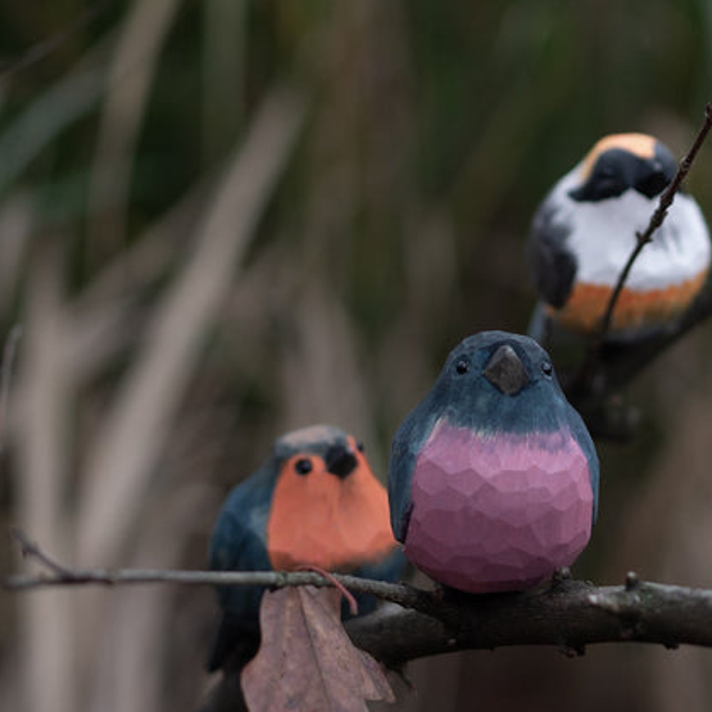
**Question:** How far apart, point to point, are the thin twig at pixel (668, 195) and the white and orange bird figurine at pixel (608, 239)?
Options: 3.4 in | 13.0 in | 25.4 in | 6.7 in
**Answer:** 3.4 in

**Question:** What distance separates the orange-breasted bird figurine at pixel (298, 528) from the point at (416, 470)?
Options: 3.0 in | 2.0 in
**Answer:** 2.0 in

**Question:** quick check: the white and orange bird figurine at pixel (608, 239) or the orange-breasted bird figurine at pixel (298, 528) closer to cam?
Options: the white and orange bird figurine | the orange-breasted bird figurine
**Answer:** the orange-breasted bird figurine

